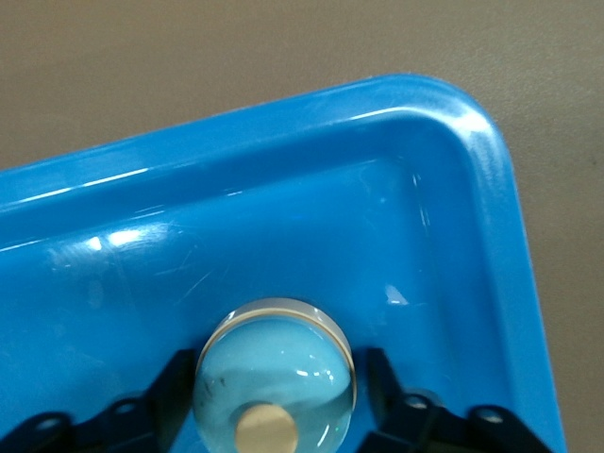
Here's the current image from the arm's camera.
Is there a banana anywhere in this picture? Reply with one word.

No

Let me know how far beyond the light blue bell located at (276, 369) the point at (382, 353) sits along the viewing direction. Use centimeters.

2.1 cm.

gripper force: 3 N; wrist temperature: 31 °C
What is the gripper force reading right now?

It reads 3 N.

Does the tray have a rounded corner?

Yes, the tray's visible corner is rounded.

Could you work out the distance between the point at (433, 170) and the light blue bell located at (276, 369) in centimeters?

9.0 cm.

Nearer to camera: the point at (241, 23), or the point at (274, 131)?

The point at (274, 131).

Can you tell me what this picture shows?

A light blue dome-shaped object with a metallic rim and a round button on top sits on a shiny blue tray between two black gripper fingers, with a brownish surface beyond the tray.

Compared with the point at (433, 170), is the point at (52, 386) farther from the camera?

Yes.

